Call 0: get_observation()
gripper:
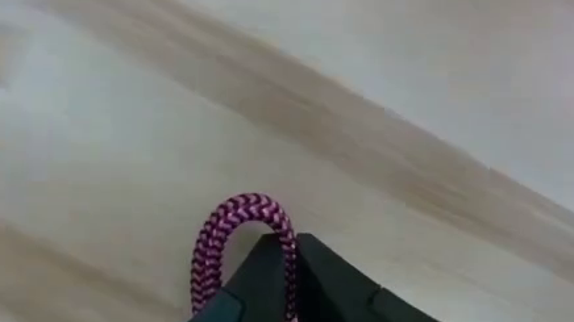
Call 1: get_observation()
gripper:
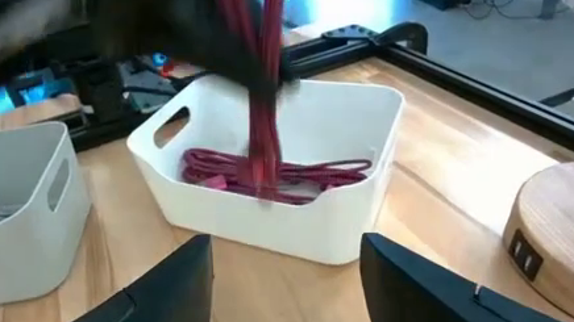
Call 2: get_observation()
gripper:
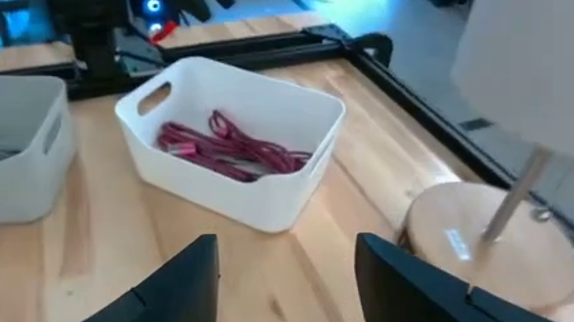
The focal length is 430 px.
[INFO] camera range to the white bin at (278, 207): 362 mm
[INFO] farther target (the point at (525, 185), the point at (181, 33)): the point at (181, 33)
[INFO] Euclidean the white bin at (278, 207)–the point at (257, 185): 26 mm
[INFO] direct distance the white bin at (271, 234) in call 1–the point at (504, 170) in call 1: 220 mm
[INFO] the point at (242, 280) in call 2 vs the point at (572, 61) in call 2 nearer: the point at (572, 61) in call 2
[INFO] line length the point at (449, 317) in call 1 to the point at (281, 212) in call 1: 222 mm
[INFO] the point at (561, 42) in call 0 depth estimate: 113 mm
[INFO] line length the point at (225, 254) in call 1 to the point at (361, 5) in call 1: 3458 mm
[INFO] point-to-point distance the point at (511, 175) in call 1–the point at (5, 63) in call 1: 378 mm
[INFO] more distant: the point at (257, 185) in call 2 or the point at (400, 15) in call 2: the point at (400, 15) in call 2
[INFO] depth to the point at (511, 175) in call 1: 382 mm
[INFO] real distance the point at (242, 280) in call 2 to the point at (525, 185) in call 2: 232 mm
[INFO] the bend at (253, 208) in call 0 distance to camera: 100 mm
